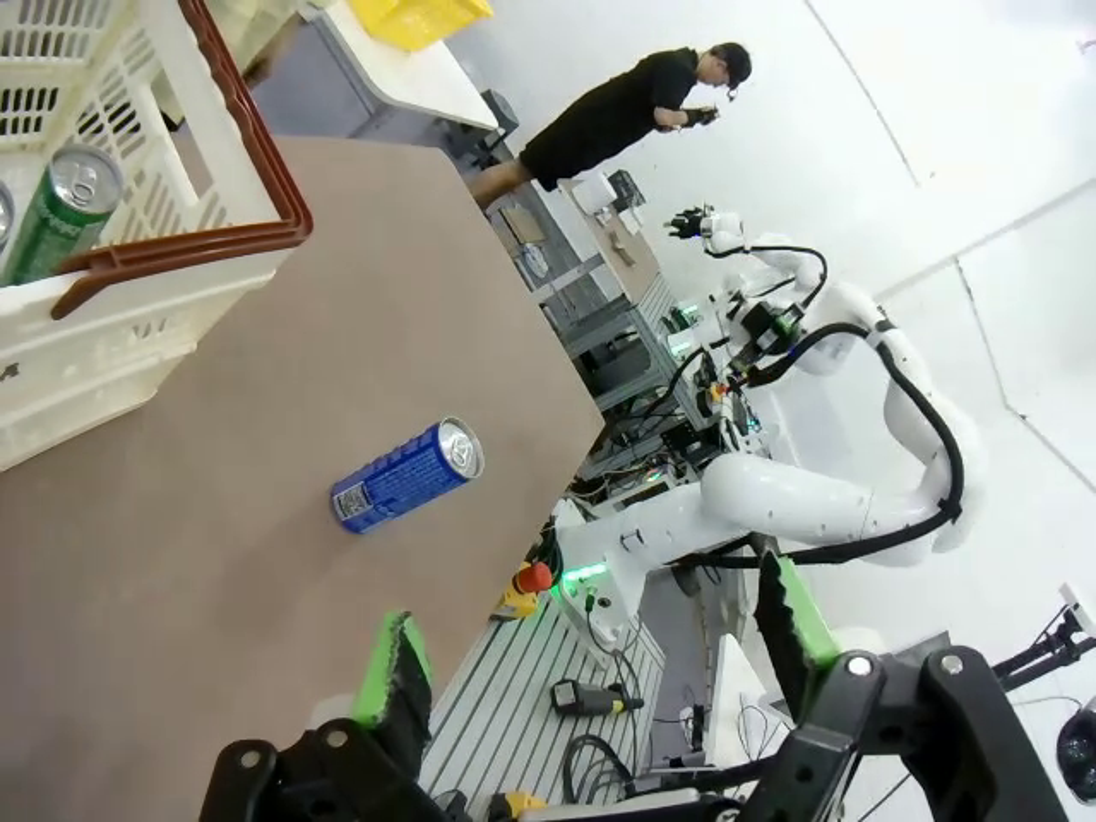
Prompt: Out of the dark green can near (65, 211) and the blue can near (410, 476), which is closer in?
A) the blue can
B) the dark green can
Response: B

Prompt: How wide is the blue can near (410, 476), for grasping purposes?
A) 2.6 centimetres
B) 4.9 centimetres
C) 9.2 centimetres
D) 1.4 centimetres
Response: B

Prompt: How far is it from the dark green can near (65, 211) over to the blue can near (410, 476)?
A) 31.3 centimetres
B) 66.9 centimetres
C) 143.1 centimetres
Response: A

